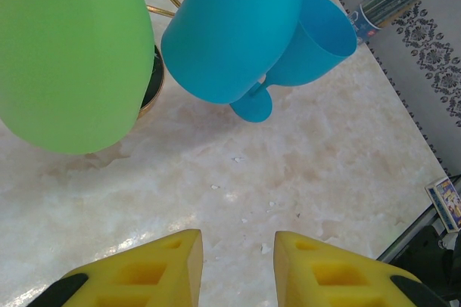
Determine the left-right offset of the green bowl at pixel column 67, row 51 from the fingertips. Give it in centimeters.
=> 6.8cm to the left, approximately.
By how much should the gripper move forward to bring its tips level with the green bowl in centimeters?
=> That'd be 5.0cm.
